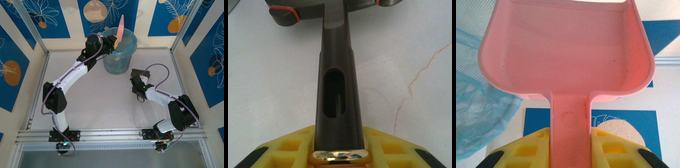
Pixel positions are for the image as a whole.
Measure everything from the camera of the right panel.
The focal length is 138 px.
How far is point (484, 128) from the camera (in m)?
0.15
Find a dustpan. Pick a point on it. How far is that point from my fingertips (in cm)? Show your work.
Where the fingertips would meet: at (570, 135), depth ≈ 9.4 cm
Dustpan: at (564, 52), depth ≈ 14.0 cm
Forward = object depth − fingertip depth = 14.0 − 9.4 = 4.6 cm
Right of the fingertips ≈ -0.5 cm
Down from the fingertips ≈ -6.7 cm
Distance = √(forward² + right² + down²) = √(4.6² + (-0.5)² + (-6.7)²) = 8.1 cm
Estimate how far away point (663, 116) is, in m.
0.63
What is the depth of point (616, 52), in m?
0.14
